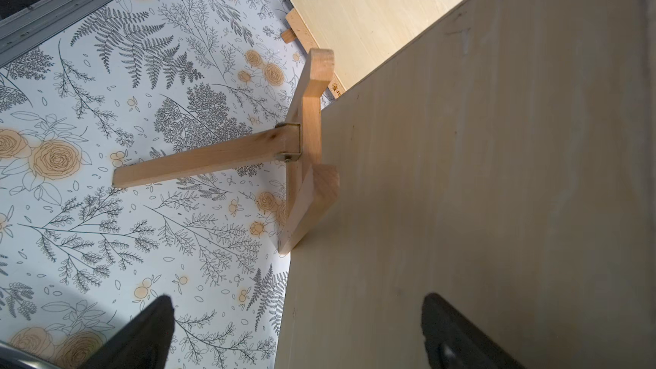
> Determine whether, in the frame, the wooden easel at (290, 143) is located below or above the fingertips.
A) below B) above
B) above
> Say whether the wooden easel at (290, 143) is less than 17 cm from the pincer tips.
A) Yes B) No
A) Yes
